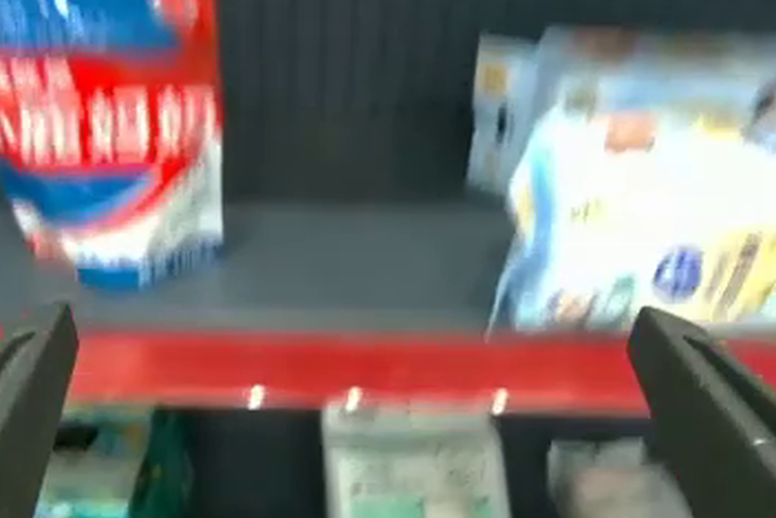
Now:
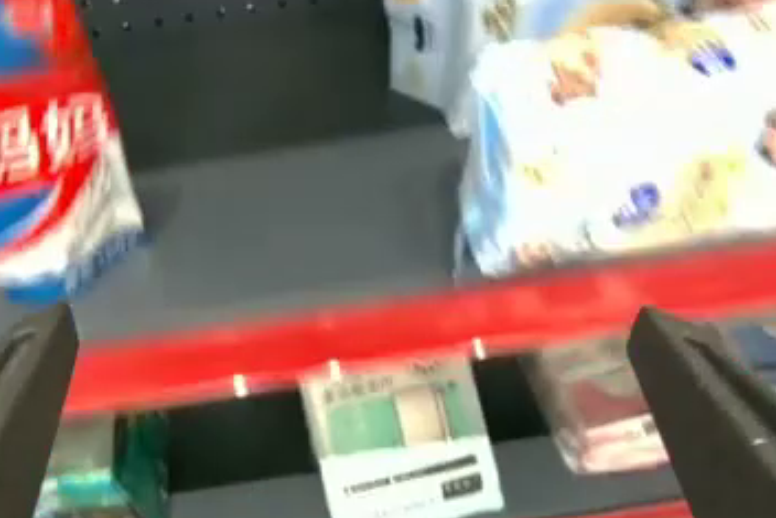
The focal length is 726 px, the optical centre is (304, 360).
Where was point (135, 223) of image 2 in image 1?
[215, 234]
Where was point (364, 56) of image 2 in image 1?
[445, 151]
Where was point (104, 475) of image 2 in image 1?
[120, 510]
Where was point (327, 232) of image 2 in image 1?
[393, 274]
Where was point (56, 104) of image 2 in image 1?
[175, 93]
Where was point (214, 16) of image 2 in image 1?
[313, 103]
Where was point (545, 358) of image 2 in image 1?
[581, 492]
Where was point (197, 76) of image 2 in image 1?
[289, 144]
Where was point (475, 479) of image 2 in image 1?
out of view
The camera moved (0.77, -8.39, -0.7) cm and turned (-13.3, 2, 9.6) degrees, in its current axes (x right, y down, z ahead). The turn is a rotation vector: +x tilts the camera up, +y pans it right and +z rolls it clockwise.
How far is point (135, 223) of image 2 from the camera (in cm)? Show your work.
Same point in image 1: (215, 234)
Lens distortion: small
Corrected for the turn = (215, 234) rotated by (13.3, -2, -9.6) degrees = (146, 70)
Shift in y = 70 − 223 = -153 px
Pixels from centre = 70 − 360 = -290 px
Depth = (focal length × move down − pixels from centre × move ahead) / shift = (726 × (-8.39) − (-290) × (-0.7)) / (-153) = (-6091.14 − 203) / (-153) = -6294.14 / (-153) = 41.1 cm
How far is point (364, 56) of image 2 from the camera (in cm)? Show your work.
Same point in image 1: (445, 151)
Lens distortion: small
Corrected for the turn = (445, 151) rotated by (13.3, -2, -9.6) degrees = (377, -67)
Shift in y = -67 − 56 = -123 px
Pixels from centre = -67 − 360 = -427 px
Depth = (focal length × move down − pixels from centre × move ahead) / shift = (726 × (-8.39) − (-427) × (-0.7)) / (-123) = (-6091.14 − 298.9) / (-123) = -6390.04 / (-123) = 52.0 cm
